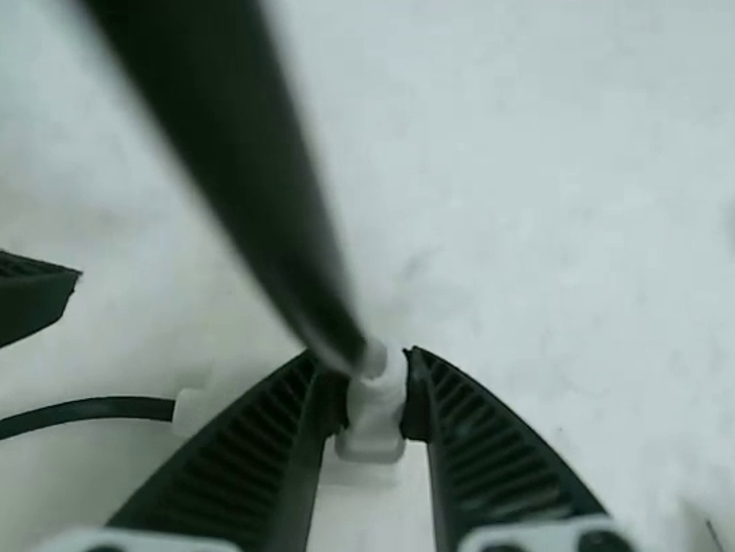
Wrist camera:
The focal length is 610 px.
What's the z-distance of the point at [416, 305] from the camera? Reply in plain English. Relative to the camera, the point at [416, 305] sits at a depth of 15.8 centimeters.
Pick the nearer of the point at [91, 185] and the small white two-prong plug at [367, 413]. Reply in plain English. Checking the point at [91, 185] against the small white two-prong plug at [367, 413], the one with less depth is the small white two-prong plug at [367, 413].
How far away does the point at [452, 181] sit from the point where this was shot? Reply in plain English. The distance between the camera and the point at [452, 181] comes out to 16.9 centimeters.
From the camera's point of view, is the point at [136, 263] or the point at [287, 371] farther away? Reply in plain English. Of the point at [287, 371] and the point at [136, 263], the camera is farther from the point at [136, 263].
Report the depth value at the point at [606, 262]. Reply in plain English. The point at [606, 262] has a depth from the camera of 16.2 centimeters.
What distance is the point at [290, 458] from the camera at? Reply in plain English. The point at [290, 458] sits 9.5 centimeters from the camera.
